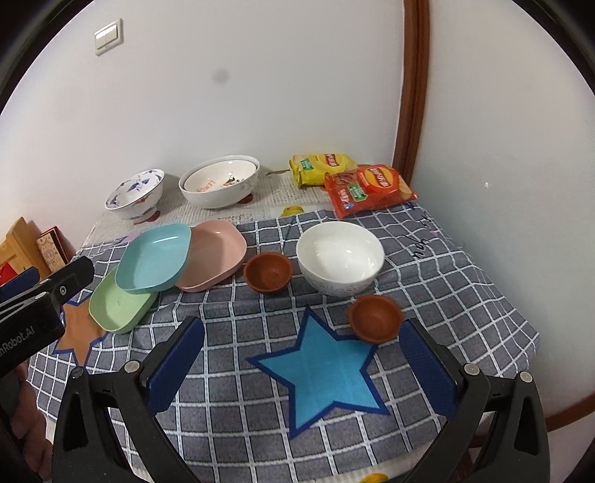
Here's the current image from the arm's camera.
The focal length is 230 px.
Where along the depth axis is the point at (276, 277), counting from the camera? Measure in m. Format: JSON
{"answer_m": 0.339}
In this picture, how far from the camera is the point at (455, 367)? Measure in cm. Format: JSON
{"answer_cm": 6.4}
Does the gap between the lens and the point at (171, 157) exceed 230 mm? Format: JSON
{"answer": true}
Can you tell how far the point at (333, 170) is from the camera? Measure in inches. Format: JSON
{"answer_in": 20.9}
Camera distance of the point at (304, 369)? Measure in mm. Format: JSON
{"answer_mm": 252}
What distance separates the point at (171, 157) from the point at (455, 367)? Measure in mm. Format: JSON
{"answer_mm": 689}
